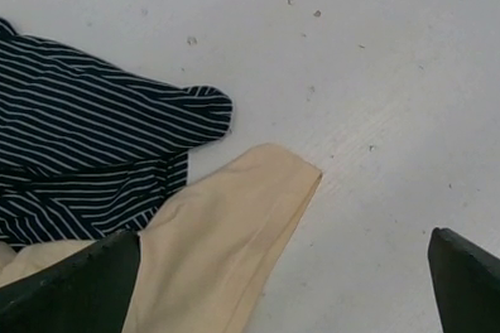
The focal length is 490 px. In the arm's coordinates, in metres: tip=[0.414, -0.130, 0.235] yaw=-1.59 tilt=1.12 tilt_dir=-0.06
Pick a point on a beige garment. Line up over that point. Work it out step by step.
Beige garment: pixel (212, 245)
Where the gripper would land: (270, 271)
Offset right in the picture ≈ -0.040 m
Offset up in the picture ≈ 0.016 m
Picture right, in the arm's axes = (cos(yaw), sin(yaw)) = (cos(-1.59), sin(-1.59)) = (-0.019, -1.000)
Picture up, in the arm's axes = (-sin(yaw), cos(yaw)) = (1.000, -0.019)
Move = offset right * picture right + offset up * picture up = -0.040 * (-0.019, -1.000) + 0.016 * (1.000, -0.019) = (0.017, 0.040) m
Target = tip + move = (0.414, -0.130) + (0.017, 0.040) = (0.431, -0.090) m
Distance to move = sqrt(0.017^2 + 0.040^2) = 0.043 m
Lined up before the move (within 0.02 m)? 0.043 >= 0.02, so no
